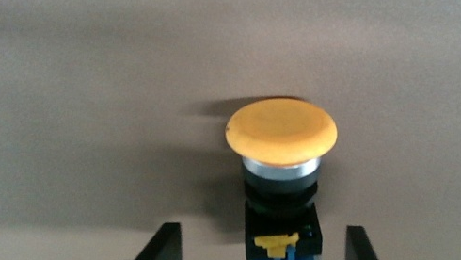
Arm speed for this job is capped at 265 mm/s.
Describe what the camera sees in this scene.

A push button with a wide yellow-orange mushroom-shaped cap, a silver collar and a black body sits against a plain greyish-beige surface. A soft shadow falls to its left. Two dark gripper fingertips show at the bottom edge, one on each side of the button's body.

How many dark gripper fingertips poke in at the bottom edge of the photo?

There are two gripper fingertips.

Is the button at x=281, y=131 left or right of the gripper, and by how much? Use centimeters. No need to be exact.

right 1

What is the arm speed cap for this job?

265 mm/s

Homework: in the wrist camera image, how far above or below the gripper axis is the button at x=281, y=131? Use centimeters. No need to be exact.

up 6

